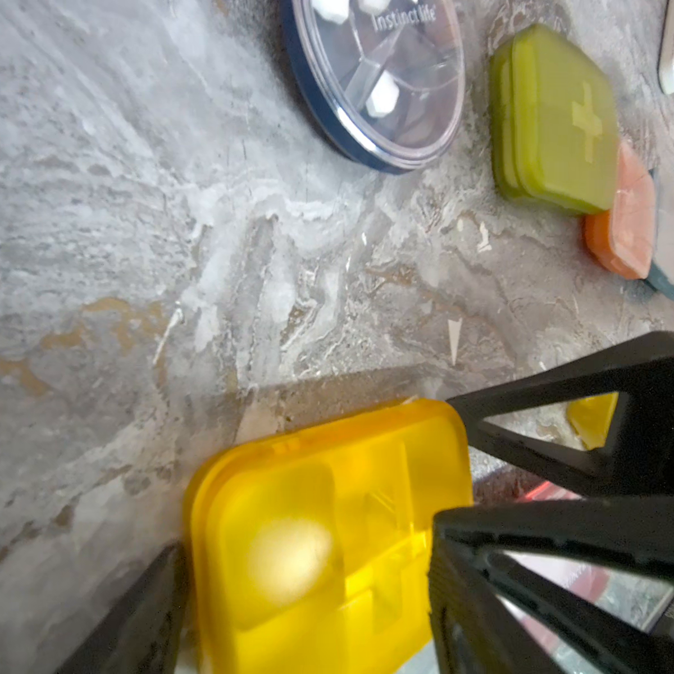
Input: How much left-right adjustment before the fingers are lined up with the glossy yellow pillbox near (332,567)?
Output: Right: 0.007 metres.
